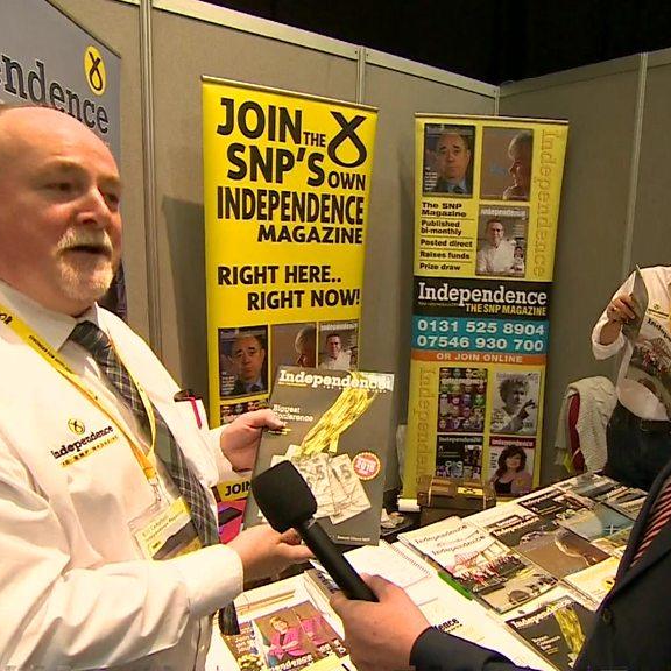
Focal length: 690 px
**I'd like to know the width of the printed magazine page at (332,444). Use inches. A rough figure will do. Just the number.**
8

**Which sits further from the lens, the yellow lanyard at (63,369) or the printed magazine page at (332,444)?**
printed magazine page

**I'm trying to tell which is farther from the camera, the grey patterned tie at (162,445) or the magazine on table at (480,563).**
magazine on table

